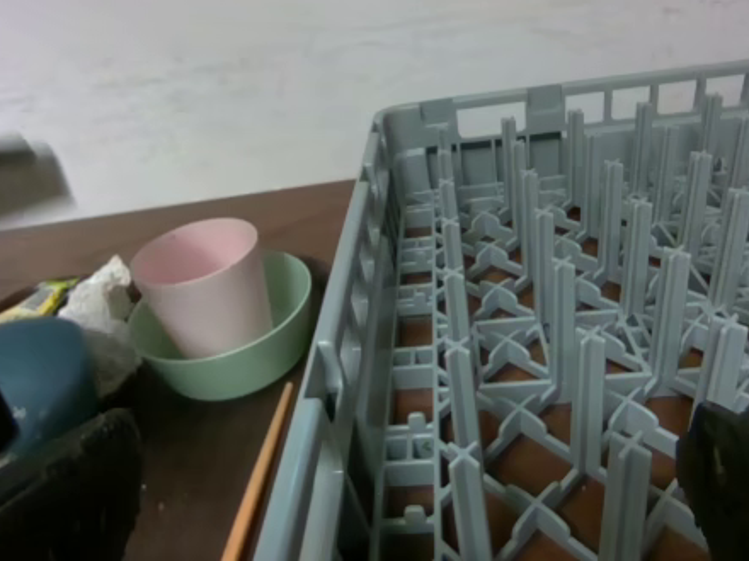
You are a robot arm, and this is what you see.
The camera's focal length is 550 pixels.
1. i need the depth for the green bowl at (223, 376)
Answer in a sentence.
The range from the camera to the green bowl at (223, 376) is 316 millimeters.
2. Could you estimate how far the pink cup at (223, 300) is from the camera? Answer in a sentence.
From where the picture was taken, the pink cup at (223, 300) is about 309 millimeters away.
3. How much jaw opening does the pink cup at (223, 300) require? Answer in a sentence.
A grasp on the pink cup at (223, 300) requires a jaw opening of about 65 millimeters.
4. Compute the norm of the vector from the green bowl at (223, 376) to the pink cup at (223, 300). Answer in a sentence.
The Euclidean distance from the green bowl at (223, 376) to the pink cup at (223, 300) measures 45 millimeters.
